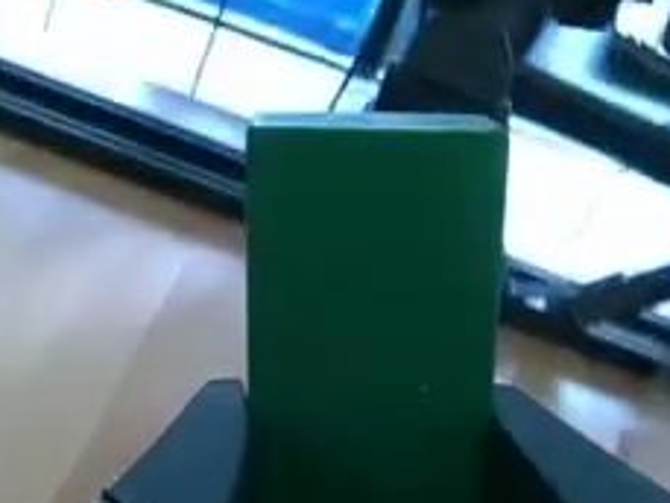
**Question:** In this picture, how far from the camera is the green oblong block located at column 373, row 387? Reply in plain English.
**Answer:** The green oblong block located at column 373, row 387 lies at roughly 0.095 m from the camera.

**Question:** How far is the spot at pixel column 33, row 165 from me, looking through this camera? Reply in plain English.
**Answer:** From where the picture was taken, the spot at pixel column 33, row 165 is about 0.655 m away.

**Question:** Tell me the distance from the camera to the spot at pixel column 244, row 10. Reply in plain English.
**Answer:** The scene depth at the spot at pixel column 244, row 10 is 3.300 m.

